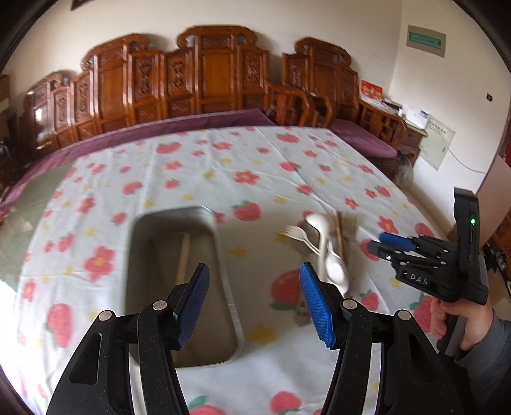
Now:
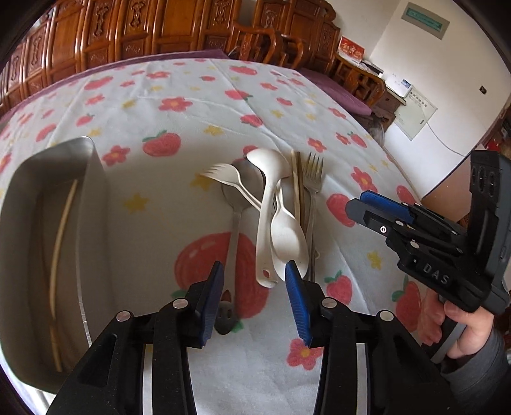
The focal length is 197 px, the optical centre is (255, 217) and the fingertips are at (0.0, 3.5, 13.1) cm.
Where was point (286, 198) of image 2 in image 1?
[333, 245]
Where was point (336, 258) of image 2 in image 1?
[367, 281]
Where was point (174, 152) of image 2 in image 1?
[258, 217]
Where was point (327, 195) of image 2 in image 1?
[359, 240]
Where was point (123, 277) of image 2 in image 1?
[240, 297]
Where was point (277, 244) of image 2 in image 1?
[330, 274]
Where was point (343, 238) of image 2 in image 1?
[372, 269]
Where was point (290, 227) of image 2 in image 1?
[337, 263]
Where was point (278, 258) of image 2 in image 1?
[332, 282]
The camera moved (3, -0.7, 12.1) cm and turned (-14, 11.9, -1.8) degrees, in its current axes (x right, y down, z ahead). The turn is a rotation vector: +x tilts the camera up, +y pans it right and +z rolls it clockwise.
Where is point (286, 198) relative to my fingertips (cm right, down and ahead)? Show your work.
In image 1: (333, 245)
Lens distortion: small
Without the rotation = (333, 245) rotated by (14, -11.9, 1.8) degrees = (288, 198)
Parallax in x = 288 - 286 = 2 px, too small to triangulate
Depth ≈ 20.4 cm
Right of the camera = (x - centre x) * depth / focal length = (286 - 255) * 20.4 / 197 = 3.2 cm
Down from the camera = (y - centre y) * depth / focal length = (198 - 217) * 20.4 / 197 = -2.0 cm
Offset = (right, down, depth) - fingertips = (3.2, -2.0, 20.4) - (0.0, 3.5, 13.1) = (3.2, -5.5, 7.3) cm
Between the fingers? no
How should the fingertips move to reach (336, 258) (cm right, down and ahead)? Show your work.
In image 1: (367, 281)
Lens distortion: too large to triangulate
Depth ≈ 19.3 cm
Right of the camera ≈ 8.6 cm
Down from the camera ≈ 4.3 cm
Offset = (right, down, depth) - fingertips = (8.6, 4.3, 19.3) - (0.0, 3.5, 13.1) = (8.6, 0.8, 6.2) cm
Between the fingers? no
